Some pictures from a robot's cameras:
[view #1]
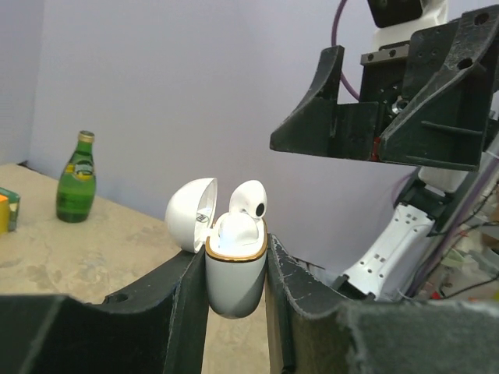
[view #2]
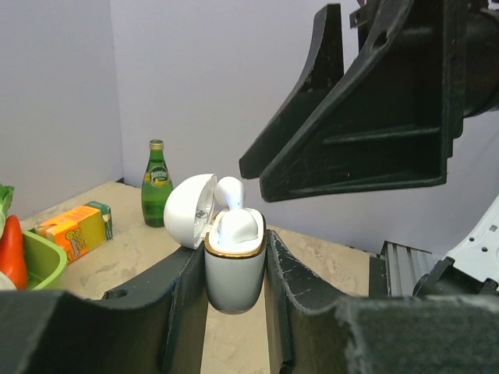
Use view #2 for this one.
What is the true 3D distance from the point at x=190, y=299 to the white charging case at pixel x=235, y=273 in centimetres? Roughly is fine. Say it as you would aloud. Two centimetres
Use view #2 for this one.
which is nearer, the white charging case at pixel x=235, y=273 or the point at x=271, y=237 The white charging case at pixel x=235, y=273
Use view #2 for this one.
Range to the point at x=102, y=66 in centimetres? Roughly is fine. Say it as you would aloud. Seventy-three centimetres
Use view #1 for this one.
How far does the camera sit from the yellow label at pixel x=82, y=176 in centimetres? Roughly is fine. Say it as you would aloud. Fifty-eight centimetres
